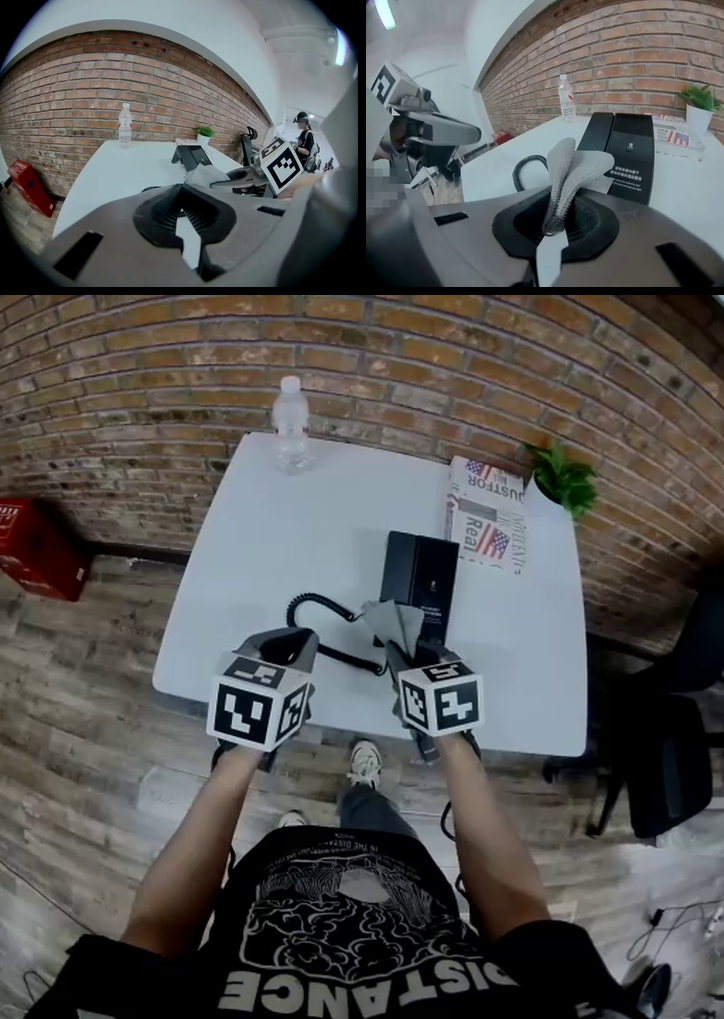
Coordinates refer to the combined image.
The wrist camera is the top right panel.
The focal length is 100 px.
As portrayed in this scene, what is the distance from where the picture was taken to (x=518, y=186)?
19.3cm

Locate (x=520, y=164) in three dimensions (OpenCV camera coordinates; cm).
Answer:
(-6.3, 5.4, 25.7)

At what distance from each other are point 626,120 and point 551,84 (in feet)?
1.91

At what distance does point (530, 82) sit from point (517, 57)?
0.930ft

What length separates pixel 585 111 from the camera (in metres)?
0.52

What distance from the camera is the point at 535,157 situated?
0.27 m

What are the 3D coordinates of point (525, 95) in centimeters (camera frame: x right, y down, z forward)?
(-17.9, -42.6, 85.2)

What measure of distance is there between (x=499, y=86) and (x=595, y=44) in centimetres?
123.2

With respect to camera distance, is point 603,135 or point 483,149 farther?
point 483,149

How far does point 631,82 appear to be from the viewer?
28.8 centimetres

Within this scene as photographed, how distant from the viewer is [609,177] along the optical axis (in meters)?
0.12

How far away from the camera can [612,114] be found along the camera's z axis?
172mm

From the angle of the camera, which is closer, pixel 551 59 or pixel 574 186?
pixel 574 186

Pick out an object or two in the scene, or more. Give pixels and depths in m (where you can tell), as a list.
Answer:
- grey cloth [574,164]: 0.107 m
- black phone [630,148]: 0.119 m
- white table [719,195]

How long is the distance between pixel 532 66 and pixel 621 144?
0.79 meters

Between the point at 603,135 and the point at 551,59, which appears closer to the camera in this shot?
the point at 603,135

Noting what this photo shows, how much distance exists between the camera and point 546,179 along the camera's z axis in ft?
0.68

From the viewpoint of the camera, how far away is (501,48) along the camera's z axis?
2.341 ft
